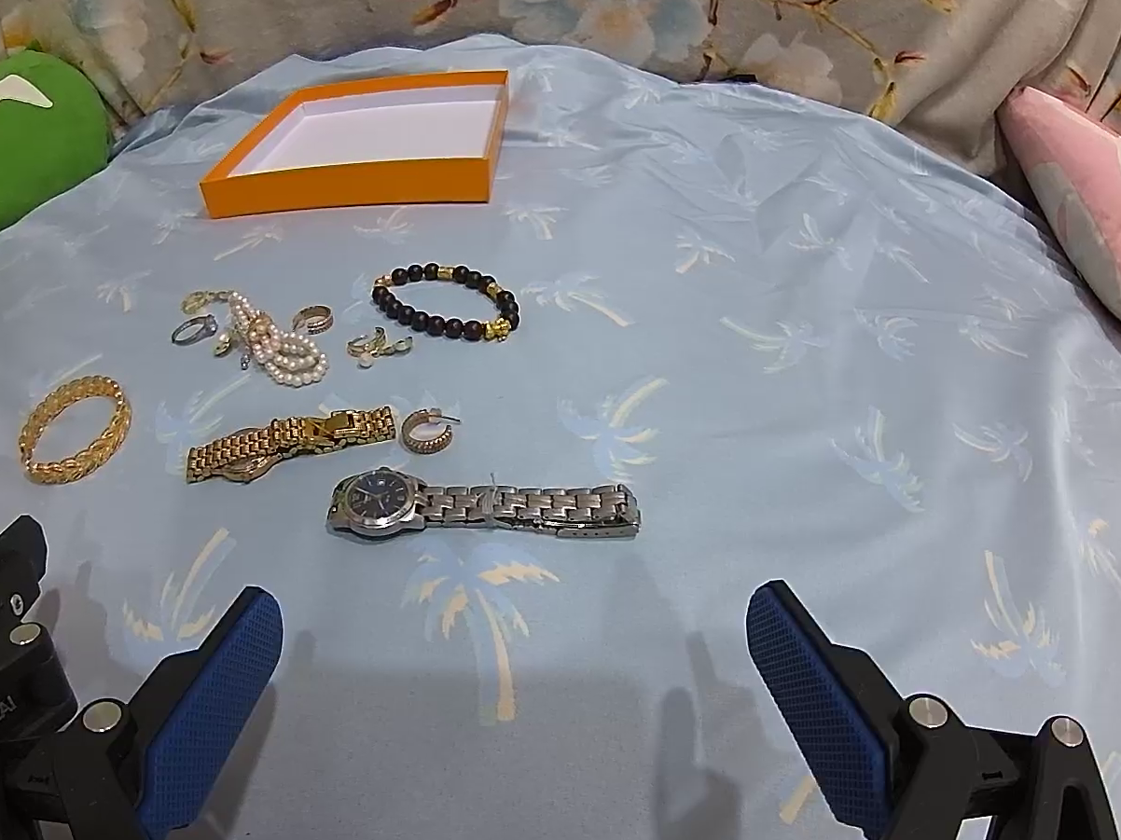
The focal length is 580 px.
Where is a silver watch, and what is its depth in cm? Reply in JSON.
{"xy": [485, 506], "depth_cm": 17.0}
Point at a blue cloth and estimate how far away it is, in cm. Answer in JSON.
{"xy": [791, 385], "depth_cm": 22.3}
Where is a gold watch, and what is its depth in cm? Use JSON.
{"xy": [289, 446], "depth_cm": 18.6}
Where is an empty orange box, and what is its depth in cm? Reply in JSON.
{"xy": [364, 147], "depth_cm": 41.9}
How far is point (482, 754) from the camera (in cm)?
12.2
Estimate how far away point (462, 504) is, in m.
0.172
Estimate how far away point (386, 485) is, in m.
0.174
